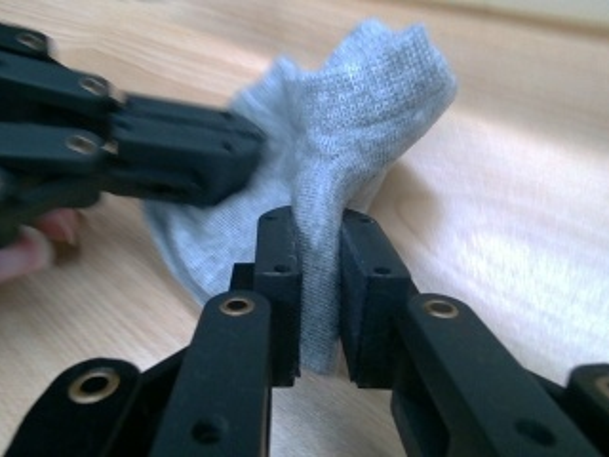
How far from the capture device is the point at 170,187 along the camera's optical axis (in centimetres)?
10.0

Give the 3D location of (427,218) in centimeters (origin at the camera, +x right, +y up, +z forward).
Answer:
(3.5, 0.3, 12.2)

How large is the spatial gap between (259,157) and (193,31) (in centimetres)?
12.2

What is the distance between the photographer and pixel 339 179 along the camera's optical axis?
3.50 inches

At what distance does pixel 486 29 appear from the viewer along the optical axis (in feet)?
0.486

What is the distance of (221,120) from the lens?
105 mm

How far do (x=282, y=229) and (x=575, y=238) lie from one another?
0.077 m

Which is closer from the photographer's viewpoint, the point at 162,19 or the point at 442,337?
the point at 442,337

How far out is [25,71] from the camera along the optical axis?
10.3cm

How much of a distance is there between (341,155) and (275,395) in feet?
0.214

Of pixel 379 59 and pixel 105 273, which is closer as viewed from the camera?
pixel 379 59

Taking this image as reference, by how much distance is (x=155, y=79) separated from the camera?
183mm

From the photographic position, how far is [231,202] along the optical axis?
0.107 m

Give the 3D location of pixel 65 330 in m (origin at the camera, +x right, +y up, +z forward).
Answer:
(-0.080, -0.034, 0.134)

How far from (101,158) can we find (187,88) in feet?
0.284

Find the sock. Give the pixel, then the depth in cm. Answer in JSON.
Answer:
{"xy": [362, 98], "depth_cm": 8.4}

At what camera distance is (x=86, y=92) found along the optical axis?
0.338ft

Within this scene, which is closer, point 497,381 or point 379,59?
point 497,381
